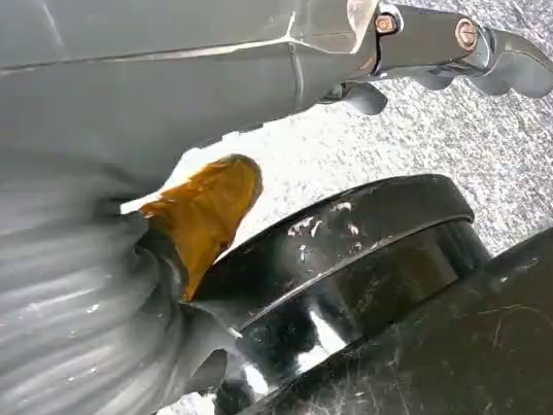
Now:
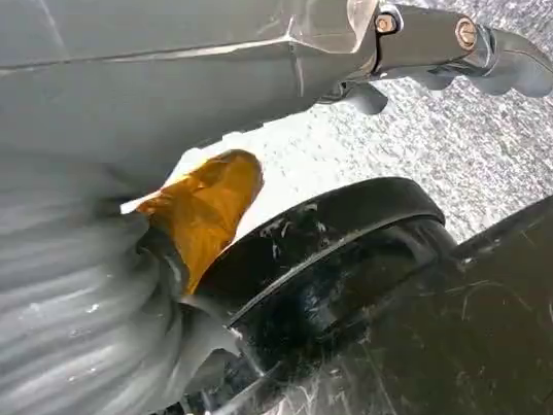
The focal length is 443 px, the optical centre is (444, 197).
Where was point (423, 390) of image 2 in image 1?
out of view
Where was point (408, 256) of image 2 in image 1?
[440, 267]
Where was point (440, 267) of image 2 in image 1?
[474, 284]
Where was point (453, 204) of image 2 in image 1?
[463, 174]
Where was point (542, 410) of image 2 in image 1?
out of view
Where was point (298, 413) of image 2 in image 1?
out of view
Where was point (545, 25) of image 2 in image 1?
out of view
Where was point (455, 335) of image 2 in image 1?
[486, 363]
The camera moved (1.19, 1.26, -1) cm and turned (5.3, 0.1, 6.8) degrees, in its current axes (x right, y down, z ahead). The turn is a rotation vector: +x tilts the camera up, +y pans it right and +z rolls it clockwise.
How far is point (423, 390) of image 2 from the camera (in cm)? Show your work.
In image 1: out of view, so can't triangulate
Depth by eye ≈ 9.9 cm
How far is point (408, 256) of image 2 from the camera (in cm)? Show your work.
In image 1: (440, 267)
Lens distortion: small
With the camera's turn undone = (440, 267) rotated by (-5.3, -0.1, -6.8) degrees = (450, 310)
Shift in y = 310 - 256 = 54 px
Pixels from centre = 310 - 197 = 113 px
Depth = (focal length · move down - pixels from centre · move ahead) / shift = (443 · 1.26 - 113 · (-1)) / 54 = (558.18 - (-113)) / 54 = 671.18 / 54 = 12.4 cm
